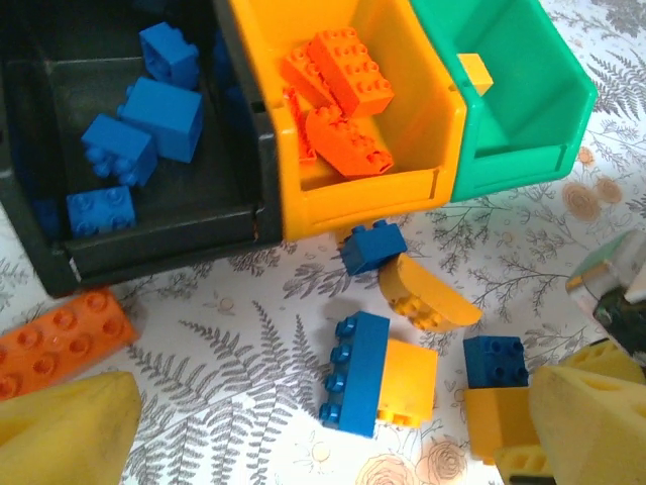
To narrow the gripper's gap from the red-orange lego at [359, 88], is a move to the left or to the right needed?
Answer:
right
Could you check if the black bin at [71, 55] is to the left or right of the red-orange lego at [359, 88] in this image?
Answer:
left
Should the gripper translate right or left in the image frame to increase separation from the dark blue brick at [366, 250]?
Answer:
left
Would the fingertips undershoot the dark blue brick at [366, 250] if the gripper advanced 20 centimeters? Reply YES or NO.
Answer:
NO
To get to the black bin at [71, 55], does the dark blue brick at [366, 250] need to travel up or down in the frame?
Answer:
up
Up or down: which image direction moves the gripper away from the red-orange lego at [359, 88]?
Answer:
down
